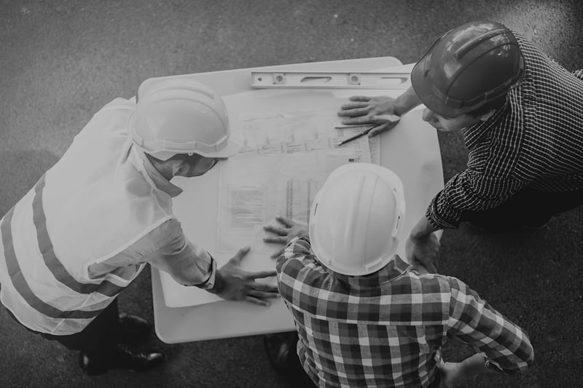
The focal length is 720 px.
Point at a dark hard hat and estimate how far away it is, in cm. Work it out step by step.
Location: (468, 68)
Edges: (417, 94), (516, 42)
Apparent size = √((516 - 417)² + (94 - 42)²) = 112 px
Physical size ≈ 26.9 cm
Depth = focal length × physical size / apparent size = 720 × 26.9 / 112 = 172.9 cm
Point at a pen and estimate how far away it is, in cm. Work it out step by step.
Location: (358, 135)
Edges: (337, 145), (382, 124)
Apparent size = √((382 - 337)² + (145 - 124)²) = 50 px
Physical size ≈ 14.1 cm
Depth = focal length × physical size / apparent size = 720 × 14.1 / 50 = 203.0 cm
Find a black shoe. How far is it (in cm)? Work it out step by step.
Location: (119, 361)
Edges: (79, 364), (164, 358)
Apparent size = √((164 - 79)² + (364 - 358)²) = 85 px
Physical size ≈ 29.5 cm
Depth = focal length × physical size / apparent size = 720 × 29.5 / 85 = 249.9 cm
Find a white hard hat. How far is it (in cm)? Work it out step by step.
Location: (357, 218)
Edges: (341, 272), (373, 164)
Apparent size = √((373 - 341)² + (272 - 164)²) = 113 px
Physical size ≈ 25.4 cm
Depth = focal length × physical size / apparent size = 720 × 25.4 / 113 = 161.8 cm
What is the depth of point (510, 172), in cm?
183.0
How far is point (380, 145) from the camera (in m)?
2.054
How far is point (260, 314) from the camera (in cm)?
192.3
